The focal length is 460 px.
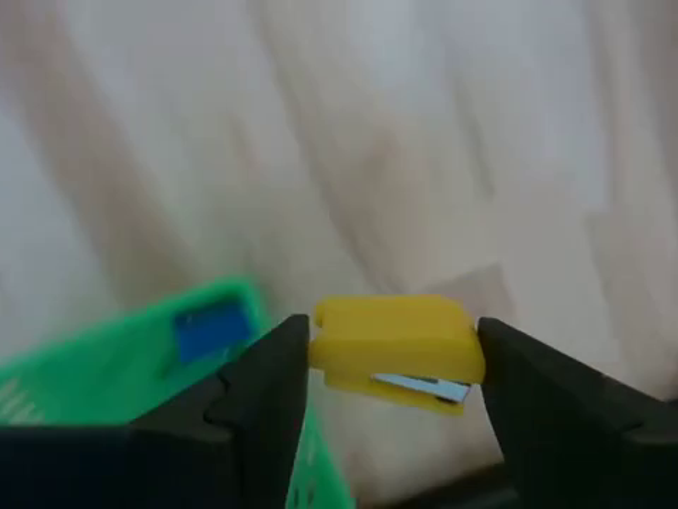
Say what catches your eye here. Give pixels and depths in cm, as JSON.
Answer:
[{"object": "yellow stapler", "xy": [396, 351], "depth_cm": 9.0}]

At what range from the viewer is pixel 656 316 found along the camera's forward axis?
22.1cm

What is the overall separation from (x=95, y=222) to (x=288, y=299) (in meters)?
0.09

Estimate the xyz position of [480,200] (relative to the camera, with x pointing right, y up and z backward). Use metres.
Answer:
(0.064, 0.025, -0.206)

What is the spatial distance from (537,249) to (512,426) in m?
0.14

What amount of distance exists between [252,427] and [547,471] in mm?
49

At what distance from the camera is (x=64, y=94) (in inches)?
7.69

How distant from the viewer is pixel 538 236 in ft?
0.69

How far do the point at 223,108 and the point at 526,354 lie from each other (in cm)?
16.2

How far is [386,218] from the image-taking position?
8.18 inches

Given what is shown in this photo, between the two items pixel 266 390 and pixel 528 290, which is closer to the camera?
pixel 266 390

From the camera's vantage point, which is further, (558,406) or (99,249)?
(99,249)

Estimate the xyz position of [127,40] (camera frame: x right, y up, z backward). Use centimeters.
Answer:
(-8.7, 8.8, -19.0)

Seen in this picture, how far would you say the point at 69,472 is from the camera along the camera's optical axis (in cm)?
3.6

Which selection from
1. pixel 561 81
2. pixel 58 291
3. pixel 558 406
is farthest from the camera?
pixel 58 291

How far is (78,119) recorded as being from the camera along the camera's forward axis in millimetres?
197

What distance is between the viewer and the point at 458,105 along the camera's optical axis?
0.20 meters

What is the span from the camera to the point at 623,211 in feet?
0.68
